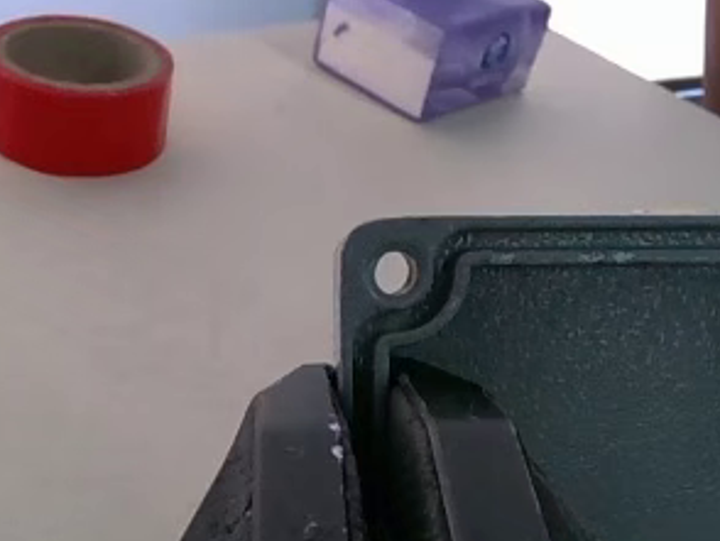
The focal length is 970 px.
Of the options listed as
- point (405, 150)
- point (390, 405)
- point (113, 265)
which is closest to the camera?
point (390, 405)

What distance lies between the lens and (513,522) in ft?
0.223

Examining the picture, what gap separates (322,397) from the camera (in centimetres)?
8.5

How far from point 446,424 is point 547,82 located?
681 mm

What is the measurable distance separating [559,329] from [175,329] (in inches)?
12.18

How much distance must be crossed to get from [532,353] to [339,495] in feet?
0.131

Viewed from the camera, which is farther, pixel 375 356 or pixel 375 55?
pixel 375 55

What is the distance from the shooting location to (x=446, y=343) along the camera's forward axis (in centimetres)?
10.1

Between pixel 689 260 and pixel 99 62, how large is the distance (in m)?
0.454

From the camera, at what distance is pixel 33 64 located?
0.486 meters

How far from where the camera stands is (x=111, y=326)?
0.389 meters

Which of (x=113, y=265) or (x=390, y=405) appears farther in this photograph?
(x=113, y=265)

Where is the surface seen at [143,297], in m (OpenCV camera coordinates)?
(-0.094, 0.012, 0.410)

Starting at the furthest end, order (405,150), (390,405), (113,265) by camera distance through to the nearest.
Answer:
(405,150)
(113,265)
(390,405)

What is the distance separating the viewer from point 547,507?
0.070m

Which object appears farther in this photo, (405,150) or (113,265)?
(405,150)

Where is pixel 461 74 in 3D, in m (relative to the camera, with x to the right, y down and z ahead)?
(0.062, -0.121, 0.611)

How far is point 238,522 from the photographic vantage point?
0.068 metres

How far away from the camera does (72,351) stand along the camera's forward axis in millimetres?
373

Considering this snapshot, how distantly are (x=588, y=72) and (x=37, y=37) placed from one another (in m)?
0.446

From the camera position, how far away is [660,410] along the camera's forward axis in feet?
0.351

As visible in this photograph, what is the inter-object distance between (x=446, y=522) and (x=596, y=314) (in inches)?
1.72

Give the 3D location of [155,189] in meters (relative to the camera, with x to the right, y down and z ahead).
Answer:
(-0.104, -0.041, 0.484)
